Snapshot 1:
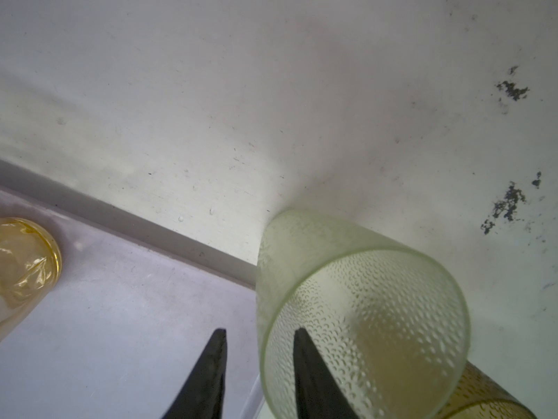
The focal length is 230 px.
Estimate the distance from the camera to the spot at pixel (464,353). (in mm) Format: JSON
{"answer_mm": 96}
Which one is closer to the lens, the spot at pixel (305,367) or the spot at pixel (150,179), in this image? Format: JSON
{"answer": "spot at pixel (305,367)"}
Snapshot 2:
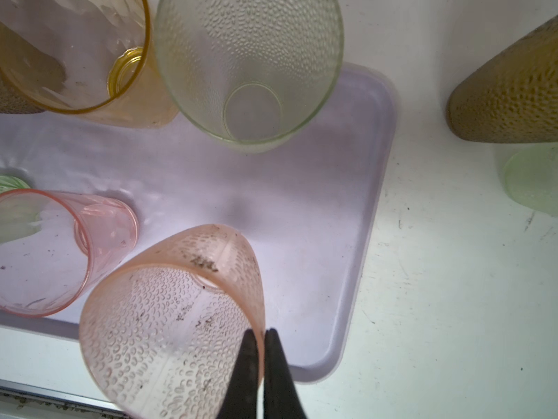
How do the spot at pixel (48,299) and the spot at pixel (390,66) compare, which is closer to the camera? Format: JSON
{"answer": "spot at pixel (48,299)"}
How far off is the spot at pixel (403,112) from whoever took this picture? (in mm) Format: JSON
{"answer_mm": 222}
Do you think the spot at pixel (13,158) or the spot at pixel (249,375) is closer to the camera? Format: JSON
{"answer": "spot at pixel (249,375)"}
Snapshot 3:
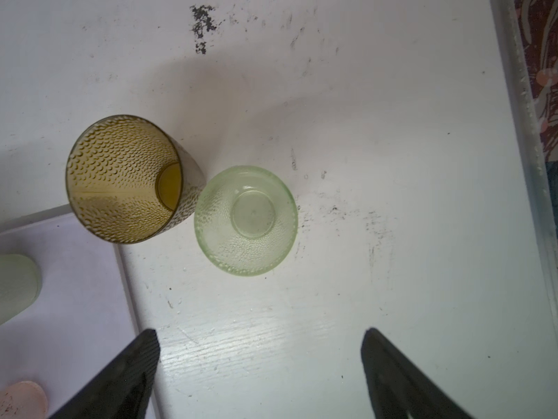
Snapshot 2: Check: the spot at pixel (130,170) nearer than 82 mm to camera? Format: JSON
{"answer": false}
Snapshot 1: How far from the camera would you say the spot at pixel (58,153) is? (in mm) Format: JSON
{"answer_mm": 150}
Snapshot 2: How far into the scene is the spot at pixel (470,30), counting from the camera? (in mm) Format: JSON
{"answer_mm": 220}
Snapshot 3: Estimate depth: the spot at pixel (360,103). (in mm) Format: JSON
{"answer_mm": 242}
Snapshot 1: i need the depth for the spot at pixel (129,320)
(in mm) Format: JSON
{"answer_mm": 178}
